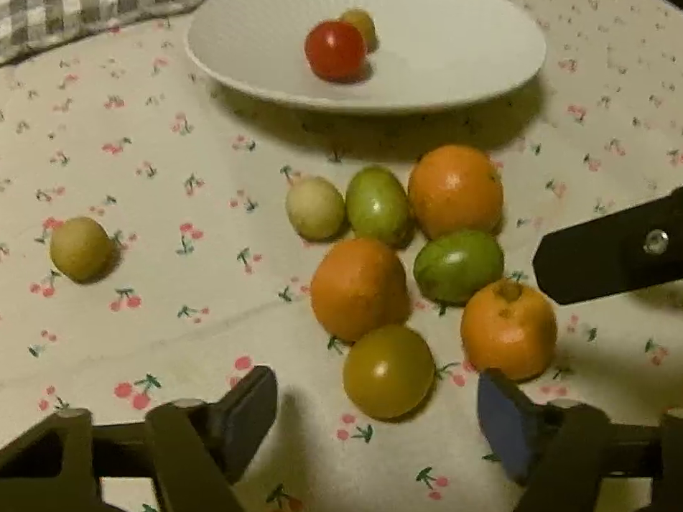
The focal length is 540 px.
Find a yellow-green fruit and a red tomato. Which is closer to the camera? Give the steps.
Yellow-green fruit: pixel (81, 244), depth: about 19.7 cm
Red tomato: pixel (336, 49), depth: about 29.2 cm
Comparison: 19.7 < 29.2
Answer: yellow-green fruit
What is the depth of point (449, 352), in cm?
19.2
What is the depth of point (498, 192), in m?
0.218
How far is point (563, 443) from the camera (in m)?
0.087
